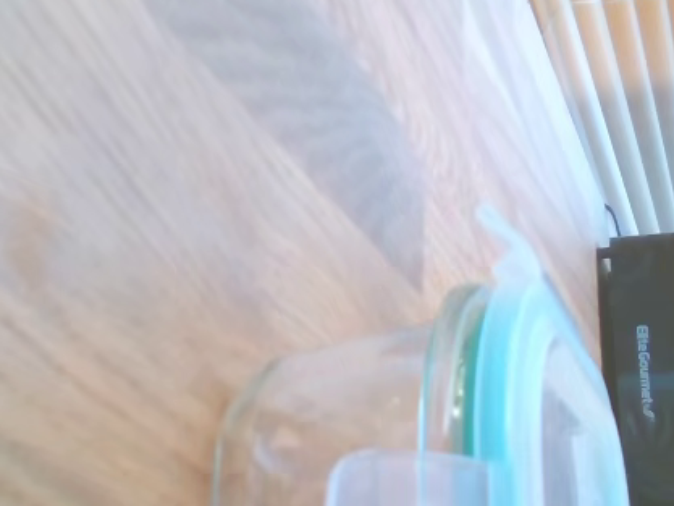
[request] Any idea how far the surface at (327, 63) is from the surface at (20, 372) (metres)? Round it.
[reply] 0.15 m
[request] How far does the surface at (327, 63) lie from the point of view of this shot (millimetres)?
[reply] 265 mm
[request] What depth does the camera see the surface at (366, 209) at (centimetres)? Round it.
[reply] 28 cm
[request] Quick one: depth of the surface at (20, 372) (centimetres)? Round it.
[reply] 14 cm
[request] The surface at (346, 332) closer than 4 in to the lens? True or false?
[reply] False
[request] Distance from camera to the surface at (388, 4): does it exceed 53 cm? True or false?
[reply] False
